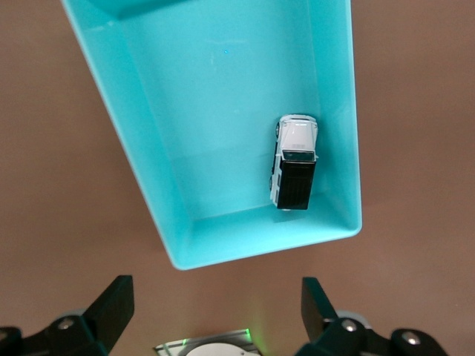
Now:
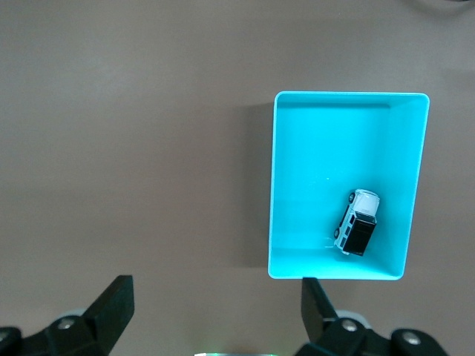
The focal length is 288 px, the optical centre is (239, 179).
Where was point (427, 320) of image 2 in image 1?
[414, 255]
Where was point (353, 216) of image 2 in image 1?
[281, 158]
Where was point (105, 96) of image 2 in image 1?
out of view
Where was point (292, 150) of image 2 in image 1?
[169, 83]
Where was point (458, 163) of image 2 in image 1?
[429, 36]
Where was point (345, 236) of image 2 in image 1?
[277, 189]
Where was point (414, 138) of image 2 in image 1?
[337, 10]
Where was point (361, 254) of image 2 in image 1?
[305, 206]
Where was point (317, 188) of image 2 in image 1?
[225, 128]
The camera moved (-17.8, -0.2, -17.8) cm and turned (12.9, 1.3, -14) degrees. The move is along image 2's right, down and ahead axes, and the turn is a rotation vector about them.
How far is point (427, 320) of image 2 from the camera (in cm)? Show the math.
In image 1: (414, 255)
Lens distortion: small
With the camera's turn undone = (414, 255) rotated by (-12.9, -1.3, 14) degrees = (390, 373)
Parallax in y = 373 - 320 = 53 px
Pixels from centre = 373 - 179 = 194 px
Depth = (focal length × move down - pixels from centre × move ahead) / parallax = (288 × (-0.2) - 194 × (-17.8)) / 53 = (-57.6 - (-3453.2)) / 53 = 3395.6 / 53 = 64.1 cm
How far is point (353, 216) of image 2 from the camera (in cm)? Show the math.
In image 1: (281, 158)
Lens distortion: small
With the camera's turn undone = (281, 158) rotated by (-12.9, -1.3, 14) degrees = (271, 233)
Parallax in x = 271 - 353 = -82 px
Pixels from centre = 271 - 239 = 32 px
Depth = (focal length × move right - pixels from centre × move ahead) / parallax = (288 × (-17.8) - 32 × (-17.8)) / (-82) = (-5126.4 - (-569.6)) / (-82) = -4556.8 / (-82) = 55.6 cm
